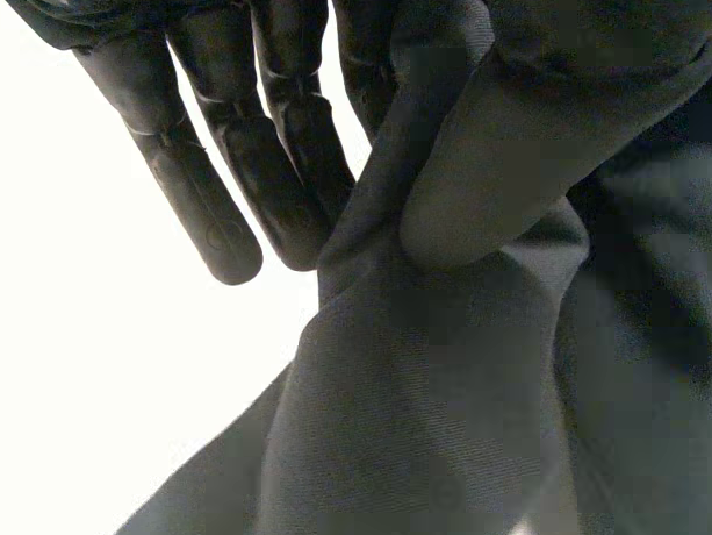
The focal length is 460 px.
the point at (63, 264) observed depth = 65.3 centimeters
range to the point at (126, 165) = 65.4 centimeters
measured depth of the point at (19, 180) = 59.8 centimeters
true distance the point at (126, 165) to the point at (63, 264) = 16.9 centimeters
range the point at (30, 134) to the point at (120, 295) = 23.8 centimeters
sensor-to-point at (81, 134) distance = 61.6 centimeters
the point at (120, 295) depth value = 60.0 centimeters
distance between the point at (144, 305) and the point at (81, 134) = 25.7 centimeters
